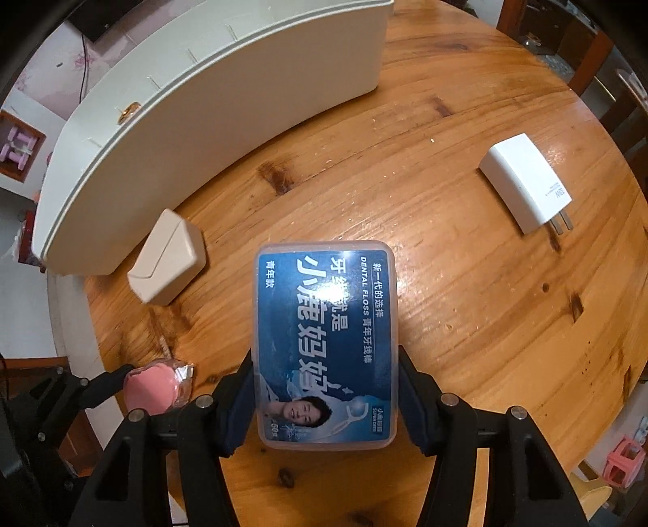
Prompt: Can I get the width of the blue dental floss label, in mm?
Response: I'd say 48mm.

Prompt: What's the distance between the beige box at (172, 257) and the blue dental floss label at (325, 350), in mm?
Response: roughly 102mm

